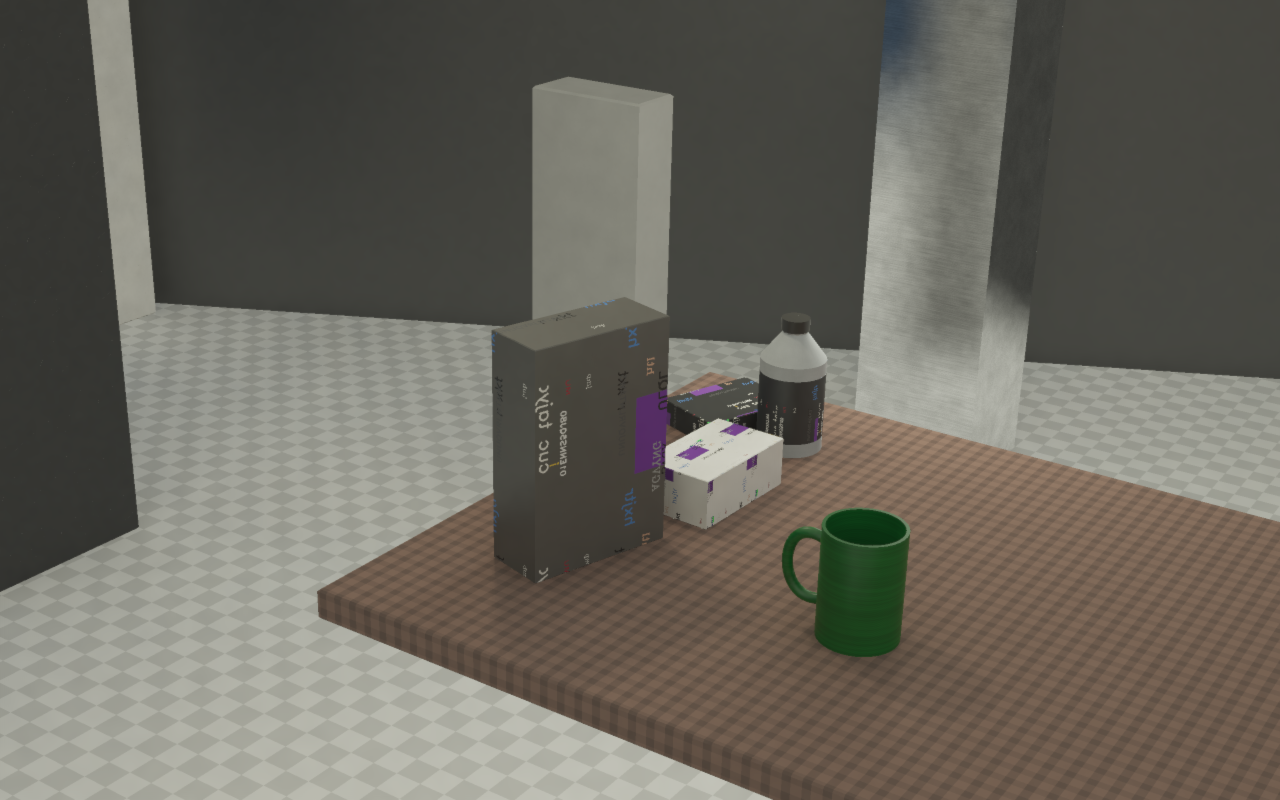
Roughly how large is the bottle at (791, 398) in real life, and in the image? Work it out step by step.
Actual span ≈ 15.3 cm
Opposite edges: (788, 457), (796, 313)
Apparent span = √((796 − 788)² + (457 − 313)²) = 144 px
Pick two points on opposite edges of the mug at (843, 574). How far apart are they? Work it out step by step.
Actual span ≈ 12.3 cm
Opposite edges: (836, 652), (849, 508)
Apparent span = √((849 − 836)² + (652 − 508)²) = 145 px
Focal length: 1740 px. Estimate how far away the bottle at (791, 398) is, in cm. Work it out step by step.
Distance from the camera = focal length × actual span / apparent span = 1740 × 15.3 / 144 = 184.9 cm
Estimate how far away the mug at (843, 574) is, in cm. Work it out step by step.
Distance from the camera = focal length × actual span / apparent span = 1740 × 12.3 / 145 = 147.6 cm
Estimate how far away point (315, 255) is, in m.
4.72
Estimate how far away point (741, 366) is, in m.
4.49
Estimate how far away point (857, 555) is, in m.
1.42
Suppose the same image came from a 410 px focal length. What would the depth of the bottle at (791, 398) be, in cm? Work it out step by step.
Distance from the camera = focal length × actual span / apparent span = 410 × 15.3 / 144 = 43.6 cm
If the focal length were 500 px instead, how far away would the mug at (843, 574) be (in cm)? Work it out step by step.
Distance from the camera = focal length × actual span / apparent span = 500 × 12.3 / 145 = 42.4 cm
